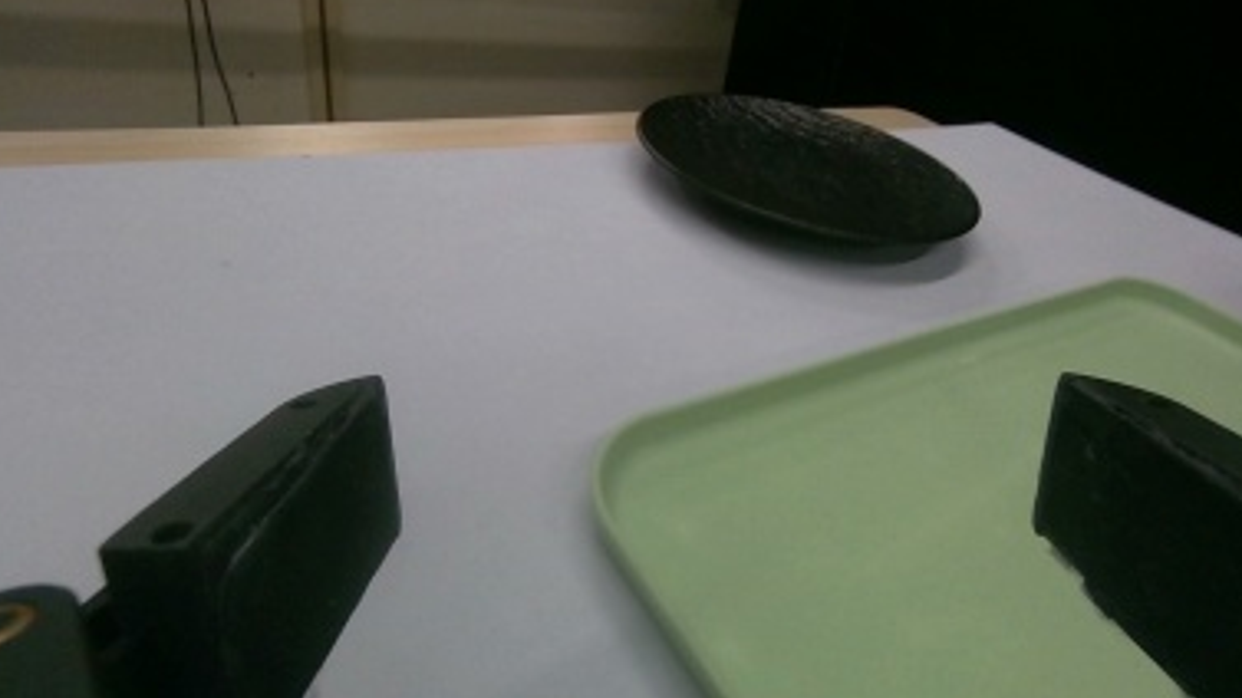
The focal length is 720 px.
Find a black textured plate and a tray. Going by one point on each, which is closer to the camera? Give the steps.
Black textured plate: pixel (782, 159), depth: about 46.2 cm
Tray: pixel (881, 620), depth: about 19.3 cm
Compare the depths: 19.3 < 46.2
Closer: tray
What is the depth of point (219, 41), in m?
1.241
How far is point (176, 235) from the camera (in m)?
0.280
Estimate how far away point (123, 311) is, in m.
0.240
